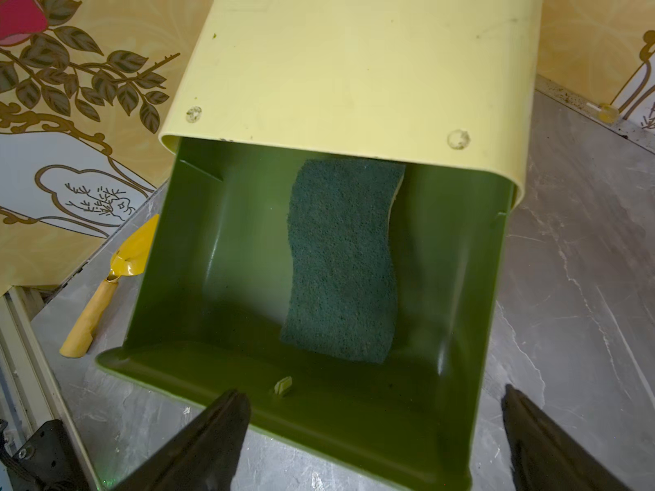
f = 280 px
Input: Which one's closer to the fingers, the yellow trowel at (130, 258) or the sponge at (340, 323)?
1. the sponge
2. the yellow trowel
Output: 1
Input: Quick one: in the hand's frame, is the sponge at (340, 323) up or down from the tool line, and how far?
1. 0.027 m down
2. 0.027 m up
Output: 1
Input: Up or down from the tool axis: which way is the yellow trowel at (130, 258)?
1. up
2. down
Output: 2
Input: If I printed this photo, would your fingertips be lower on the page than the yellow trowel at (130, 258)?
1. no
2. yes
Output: 2
